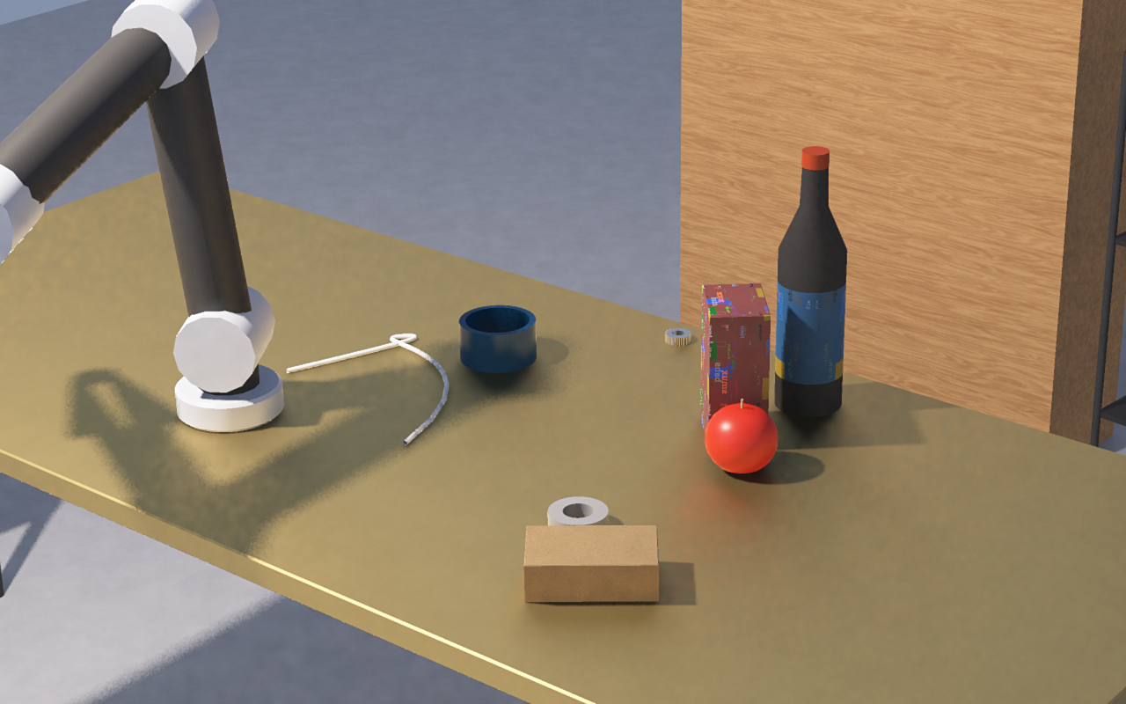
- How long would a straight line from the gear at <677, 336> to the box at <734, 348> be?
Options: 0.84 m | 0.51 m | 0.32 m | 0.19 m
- 0.32 m
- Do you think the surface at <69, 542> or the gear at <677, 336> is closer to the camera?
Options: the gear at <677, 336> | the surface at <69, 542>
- the gear at <677, 336>
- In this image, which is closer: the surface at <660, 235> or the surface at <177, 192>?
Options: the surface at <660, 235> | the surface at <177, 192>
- the surface at <177, 192>
